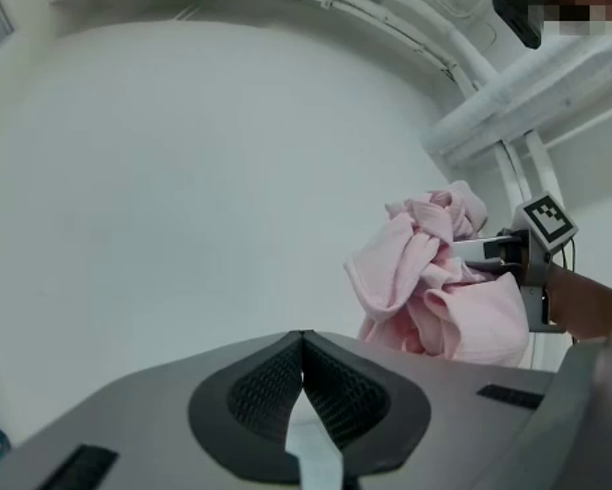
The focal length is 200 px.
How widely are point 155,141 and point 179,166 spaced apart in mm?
149

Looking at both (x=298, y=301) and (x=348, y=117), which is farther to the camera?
(x=348, y=117)

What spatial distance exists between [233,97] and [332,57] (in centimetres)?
77.0

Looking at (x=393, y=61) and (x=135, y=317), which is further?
(x=393, y=61)

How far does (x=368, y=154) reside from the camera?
826 millimetres

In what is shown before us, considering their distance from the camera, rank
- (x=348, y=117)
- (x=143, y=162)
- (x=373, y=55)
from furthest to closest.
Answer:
(x=373, y=55)
(x=348, y=117)
(x=143, y=162)

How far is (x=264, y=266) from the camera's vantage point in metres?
0.59

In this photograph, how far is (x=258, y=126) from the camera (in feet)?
2.19

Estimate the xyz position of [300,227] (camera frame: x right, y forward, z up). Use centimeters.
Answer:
(-2.0, 65.3, 5.7)

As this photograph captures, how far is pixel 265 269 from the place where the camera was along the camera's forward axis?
59.4cm

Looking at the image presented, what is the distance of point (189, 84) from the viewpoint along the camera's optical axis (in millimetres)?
605

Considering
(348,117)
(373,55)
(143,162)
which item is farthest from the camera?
(373,55)

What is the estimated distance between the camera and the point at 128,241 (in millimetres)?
470

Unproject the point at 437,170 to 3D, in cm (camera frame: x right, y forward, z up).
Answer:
(78.7, 100.9, 43.6)

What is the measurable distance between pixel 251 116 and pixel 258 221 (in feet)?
1.43

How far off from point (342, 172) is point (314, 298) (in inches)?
19.42

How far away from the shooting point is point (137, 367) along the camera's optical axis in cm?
41.8

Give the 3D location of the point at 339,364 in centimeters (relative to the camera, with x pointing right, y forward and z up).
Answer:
(1.4, 7.4, -4.8)

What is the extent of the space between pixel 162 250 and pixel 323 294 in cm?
51.8

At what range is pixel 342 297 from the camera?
26.02 inches

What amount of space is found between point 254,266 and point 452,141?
1221 millimetres

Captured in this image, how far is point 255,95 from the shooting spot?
0.69 metres
